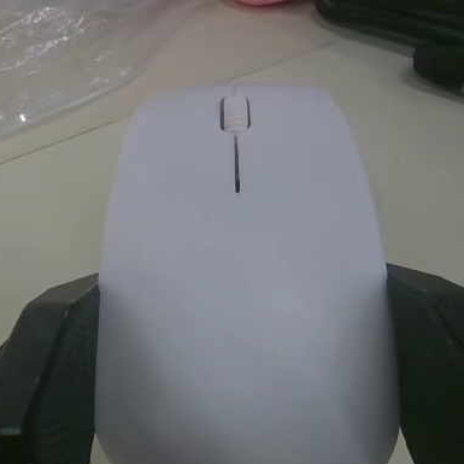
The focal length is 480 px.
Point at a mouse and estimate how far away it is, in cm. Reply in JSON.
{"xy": [247, 388], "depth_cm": 7.9}
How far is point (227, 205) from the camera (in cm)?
9.7
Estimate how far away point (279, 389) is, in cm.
7.9
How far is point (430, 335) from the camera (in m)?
0.07
